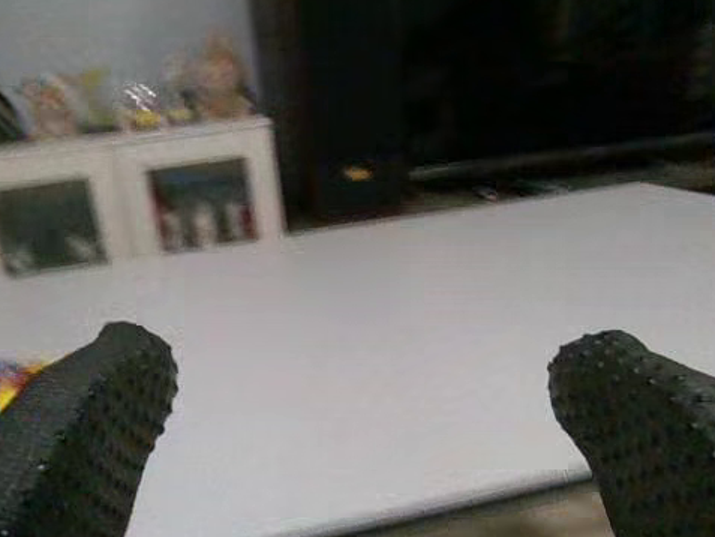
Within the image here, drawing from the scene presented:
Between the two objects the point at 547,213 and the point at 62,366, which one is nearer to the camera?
the point at 62,366

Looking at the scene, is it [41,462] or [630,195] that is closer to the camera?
[41,462]

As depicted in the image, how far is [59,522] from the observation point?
0.206ft

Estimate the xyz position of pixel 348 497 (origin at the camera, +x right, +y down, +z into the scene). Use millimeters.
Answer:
(-5, 125, 323)

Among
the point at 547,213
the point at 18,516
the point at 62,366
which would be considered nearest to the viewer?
the point at 18,516

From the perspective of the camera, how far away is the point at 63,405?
0.069 metres

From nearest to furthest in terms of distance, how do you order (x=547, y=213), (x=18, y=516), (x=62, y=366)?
(x=18, y=516) < (x=62, y=366) < (x=547, y=213)

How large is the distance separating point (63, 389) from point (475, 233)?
800 millimetres

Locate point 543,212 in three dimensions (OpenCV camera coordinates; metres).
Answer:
(0.270, -0.081, 0.897)

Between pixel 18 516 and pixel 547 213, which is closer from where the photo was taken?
pixel 18 516

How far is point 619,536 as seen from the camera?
0.087 metres

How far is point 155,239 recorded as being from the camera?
4.225 feet

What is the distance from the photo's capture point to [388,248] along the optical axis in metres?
0.822

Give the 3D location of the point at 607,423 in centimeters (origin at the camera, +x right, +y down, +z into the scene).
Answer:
(3.8, 2.3, 9.1)

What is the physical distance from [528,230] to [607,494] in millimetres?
776

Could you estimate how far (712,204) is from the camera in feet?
2.845

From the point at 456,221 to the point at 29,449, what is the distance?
863 mm

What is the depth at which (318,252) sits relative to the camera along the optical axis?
2.729 ft

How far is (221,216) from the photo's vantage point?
1.337 meters

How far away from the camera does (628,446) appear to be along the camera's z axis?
86 mm

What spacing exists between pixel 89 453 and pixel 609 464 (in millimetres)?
73

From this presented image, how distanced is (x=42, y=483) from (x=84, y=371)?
0.068 ft

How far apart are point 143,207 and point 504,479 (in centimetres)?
110.6
